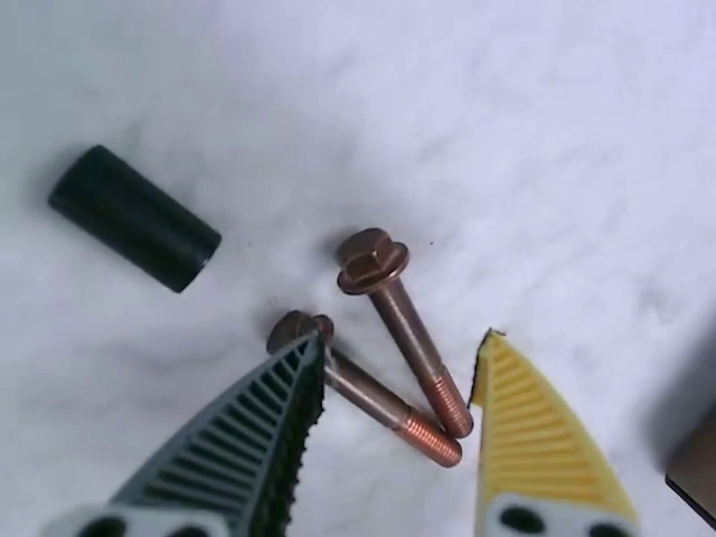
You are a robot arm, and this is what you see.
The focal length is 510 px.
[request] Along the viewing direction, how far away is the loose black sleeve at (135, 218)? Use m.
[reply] 0.107
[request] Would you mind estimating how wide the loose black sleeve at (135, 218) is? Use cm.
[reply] 1.7
